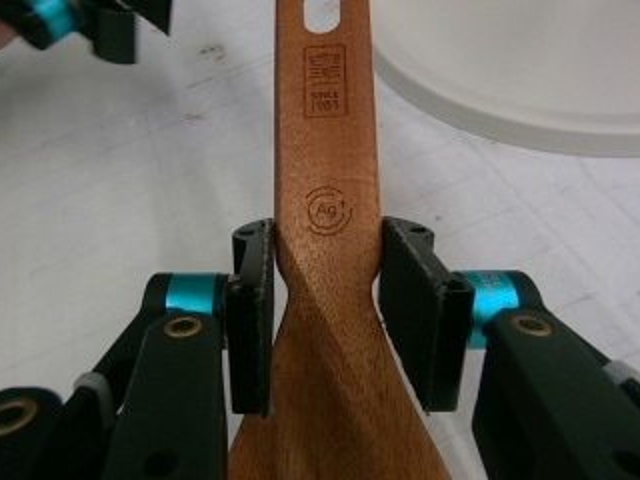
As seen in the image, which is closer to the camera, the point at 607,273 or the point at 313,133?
the point at 313,133

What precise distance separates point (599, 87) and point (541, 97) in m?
0.02

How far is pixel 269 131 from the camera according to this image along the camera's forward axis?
20.1cm

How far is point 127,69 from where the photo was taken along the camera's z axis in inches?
9.68

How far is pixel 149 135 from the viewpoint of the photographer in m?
0.21

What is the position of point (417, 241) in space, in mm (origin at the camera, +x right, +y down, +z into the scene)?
(18, 0, 84)

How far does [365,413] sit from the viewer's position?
8.3 cm

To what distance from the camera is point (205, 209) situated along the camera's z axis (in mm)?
180

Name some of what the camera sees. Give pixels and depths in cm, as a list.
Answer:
- wooden spatula (329, 201): 8.9 cm

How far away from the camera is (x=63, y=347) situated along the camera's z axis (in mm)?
152

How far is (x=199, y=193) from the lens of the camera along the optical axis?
185 mm

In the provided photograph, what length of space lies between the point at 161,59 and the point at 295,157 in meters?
0.20

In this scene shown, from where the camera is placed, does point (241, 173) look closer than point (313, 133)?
No

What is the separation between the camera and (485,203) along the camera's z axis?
0.17 m

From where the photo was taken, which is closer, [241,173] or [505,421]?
[505,421]

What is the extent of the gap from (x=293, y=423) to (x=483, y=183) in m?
0.12

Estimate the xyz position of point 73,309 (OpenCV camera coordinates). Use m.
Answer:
(-0.096, 0.027, 0.161)

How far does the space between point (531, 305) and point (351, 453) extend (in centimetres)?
4.2
